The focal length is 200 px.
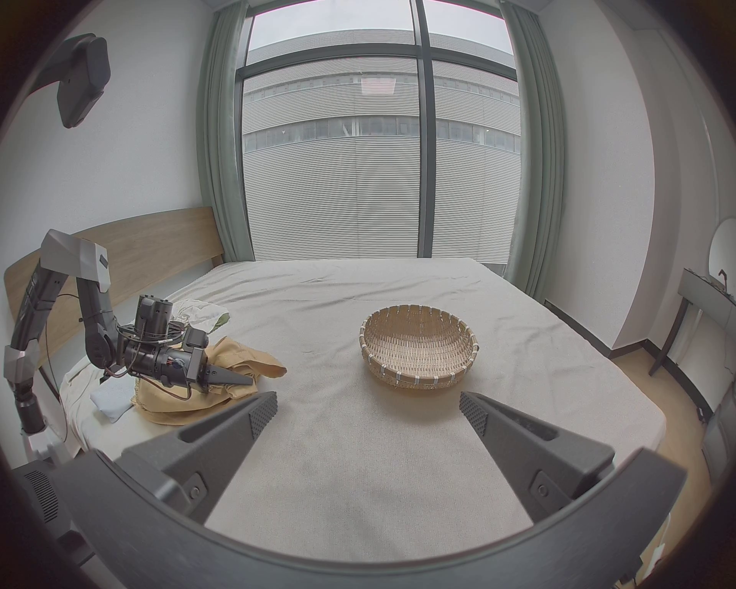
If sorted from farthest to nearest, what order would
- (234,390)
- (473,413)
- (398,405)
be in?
(398,405)
(234,390)
(473,413)

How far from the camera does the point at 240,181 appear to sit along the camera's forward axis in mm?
1237

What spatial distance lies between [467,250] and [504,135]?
93.2cm

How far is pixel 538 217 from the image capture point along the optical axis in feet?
3.635

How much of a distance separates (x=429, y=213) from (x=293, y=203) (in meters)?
0.997

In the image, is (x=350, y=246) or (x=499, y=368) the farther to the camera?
(x=350, y=246)

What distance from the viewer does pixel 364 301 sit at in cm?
75.6

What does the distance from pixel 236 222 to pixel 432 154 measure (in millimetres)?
1486

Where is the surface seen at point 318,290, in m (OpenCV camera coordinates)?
(-0.220, -0.023, 0.878)

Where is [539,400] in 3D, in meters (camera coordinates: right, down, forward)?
(0.364, 0.224, 0.306)

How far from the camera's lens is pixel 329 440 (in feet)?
0.953

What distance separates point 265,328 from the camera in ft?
1.998

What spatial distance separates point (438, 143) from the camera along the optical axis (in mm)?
1099

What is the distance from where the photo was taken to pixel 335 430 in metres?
0.307

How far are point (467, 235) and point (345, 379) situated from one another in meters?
1.356

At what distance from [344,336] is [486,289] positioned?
2.317ft

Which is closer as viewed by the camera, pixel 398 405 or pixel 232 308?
pixel 398 405

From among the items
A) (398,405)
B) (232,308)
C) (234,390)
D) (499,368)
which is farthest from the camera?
(232,308)

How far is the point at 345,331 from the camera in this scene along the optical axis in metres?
0.586

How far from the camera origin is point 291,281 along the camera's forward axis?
0.981 m

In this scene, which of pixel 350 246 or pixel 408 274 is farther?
pixel 350 246

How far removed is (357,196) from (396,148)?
45.5 cm

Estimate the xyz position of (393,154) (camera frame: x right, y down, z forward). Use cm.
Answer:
(18.4, -100.7, 123.9)
